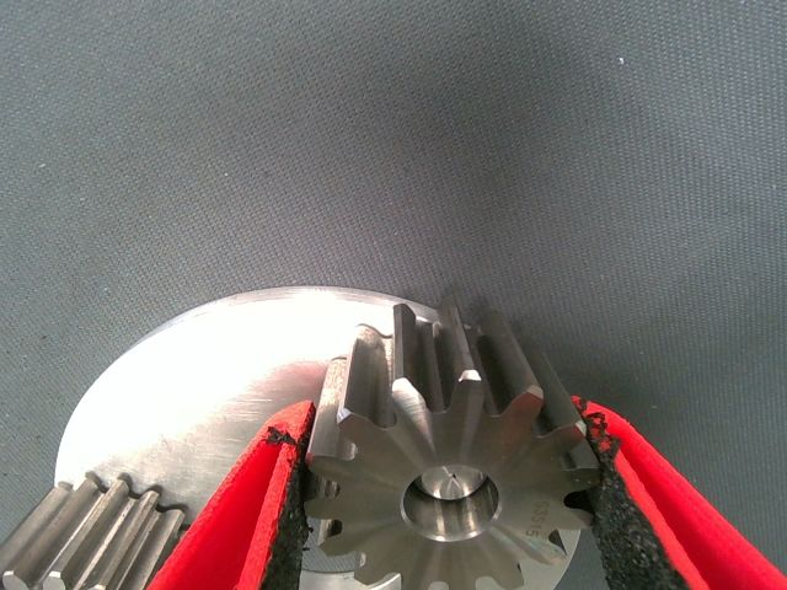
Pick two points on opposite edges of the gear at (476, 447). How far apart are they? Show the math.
Actual span ≈ 4.6 cm
Opposite edges: (310, 447), (588, 447)
Span in the image = 588 - 310 = 278 px
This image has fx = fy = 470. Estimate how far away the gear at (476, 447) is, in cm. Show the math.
Distance from the camera = focal length · actual span / span in the image = 470 · 4.6 / 278 = 7.8 cm
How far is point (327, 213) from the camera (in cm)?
9.7
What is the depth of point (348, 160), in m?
0.094
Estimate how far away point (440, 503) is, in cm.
8.5
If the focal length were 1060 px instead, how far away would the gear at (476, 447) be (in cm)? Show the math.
Distance from the camera = focal length · actual span / span in the image = 1060 · 4.6 / 278 = 17.5 cm
